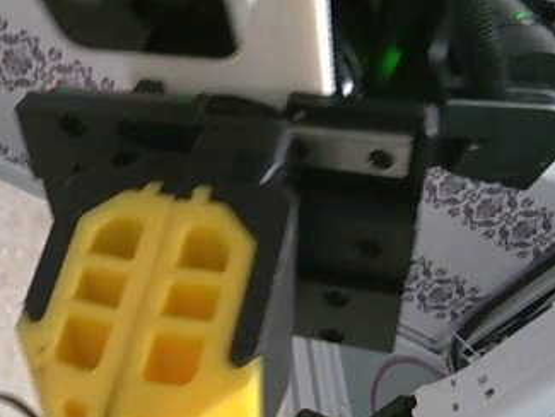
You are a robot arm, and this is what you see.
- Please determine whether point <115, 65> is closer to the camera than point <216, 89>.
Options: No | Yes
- No
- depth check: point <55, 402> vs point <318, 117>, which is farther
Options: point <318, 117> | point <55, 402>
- point <318, 117>
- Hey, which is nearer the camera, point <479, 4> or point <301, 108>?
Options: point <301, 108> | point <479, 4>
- point <301, 108>
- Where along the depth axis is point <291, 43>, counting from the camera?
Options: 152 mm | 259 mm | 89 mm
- 152 mm
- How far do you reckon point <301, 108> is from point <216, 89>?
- 23 mm.
